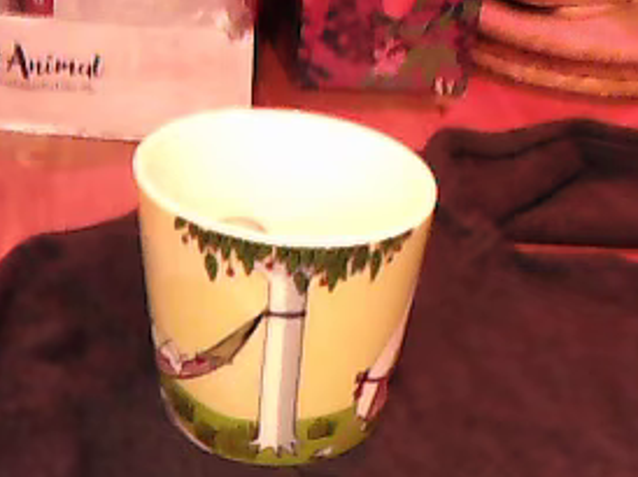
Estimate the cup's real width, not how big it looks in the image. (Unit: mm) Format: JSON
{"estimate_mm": 73}

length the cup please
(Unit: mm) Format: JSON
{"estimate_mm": 108}

